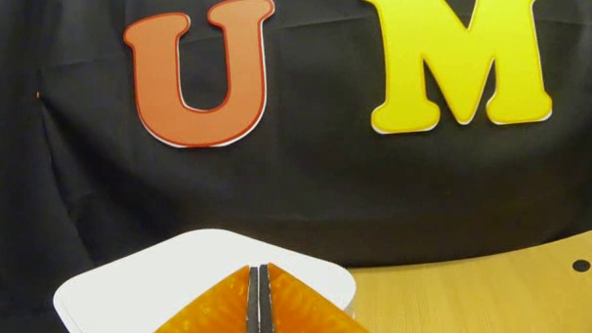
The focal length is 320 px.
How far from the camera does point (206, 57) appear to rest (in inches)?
19.53

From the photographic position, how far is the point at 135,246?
675 millimetres

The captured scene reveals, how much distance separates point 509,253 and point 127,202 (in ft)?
2.81

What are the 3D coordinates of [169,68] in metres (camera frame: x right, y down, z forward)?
(-0.231, -0.202, 0.514)

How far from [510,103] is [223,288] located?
0.51 m

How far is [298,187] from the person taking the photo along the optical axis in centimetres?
52.3

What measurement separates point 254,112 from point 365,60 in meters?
0.20

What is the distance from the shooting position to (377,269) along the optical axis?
592 millimetres

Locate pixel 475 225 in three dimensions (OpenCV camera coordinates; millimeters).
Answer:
(334, 131, 507)

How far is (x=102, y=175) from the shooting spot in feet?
2.02

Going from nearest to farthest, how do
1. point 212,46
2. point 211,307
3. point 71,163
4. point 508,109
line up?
point 211,307 < point 508,109 < point 212,46 < point 71,163

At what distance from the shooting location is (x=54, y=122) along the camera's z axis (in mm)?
596

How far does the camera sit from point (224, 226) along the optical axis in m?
0.58

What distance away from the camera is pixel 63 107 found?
0.58 meters

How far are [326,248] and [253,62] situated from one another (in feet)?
1.32

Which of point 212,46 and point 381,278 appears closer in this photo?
point 212,46

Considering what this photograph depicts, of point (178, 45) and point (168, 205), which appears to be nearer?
point (178, 45)

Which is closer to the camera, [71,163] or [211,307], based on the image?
[211,307]

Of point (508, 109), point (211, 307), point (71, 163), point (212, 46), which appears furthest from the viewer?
point (71, 163)

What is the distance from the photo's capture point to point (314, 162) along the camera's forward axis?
0.51 metres

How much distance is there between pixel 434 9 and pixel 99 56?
2.178 ft

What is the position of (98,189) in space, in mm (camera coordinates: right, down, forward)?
(-470, 76, 642)

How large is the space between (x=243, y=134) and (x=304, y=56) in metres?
0.18
